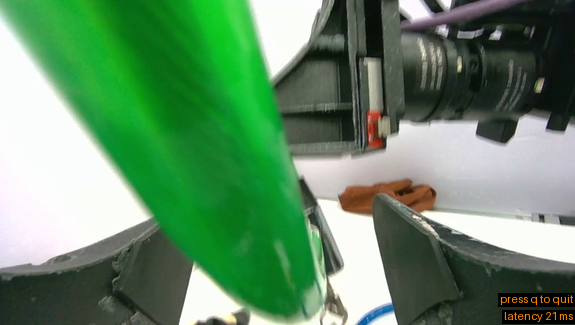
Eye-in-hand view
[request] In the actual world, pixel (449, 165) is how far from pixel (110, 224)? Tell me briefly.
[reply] Roughly 745 mm.
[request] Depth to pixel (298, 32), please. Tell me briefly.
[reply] Around 752 mm.
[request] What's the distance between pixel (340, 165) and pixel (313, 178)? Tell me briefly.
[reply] Looks like 119 mm.
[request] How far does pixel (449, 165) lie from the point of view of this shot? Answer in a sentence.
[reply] I'd say 678 mm.
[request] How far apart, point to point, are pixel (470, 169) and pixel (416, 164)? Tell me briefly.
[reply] Around 117 mm, point to point.
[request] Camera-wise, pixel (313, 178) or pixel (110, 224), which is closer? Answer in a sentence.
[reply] Pixel (110, 224) is nearer.
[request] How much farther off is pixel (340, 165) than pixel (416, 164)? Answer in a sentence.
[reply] My estimate is 136 mm.
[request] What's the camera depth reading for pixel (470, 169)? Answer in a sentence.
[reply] I'd say 657 mm.
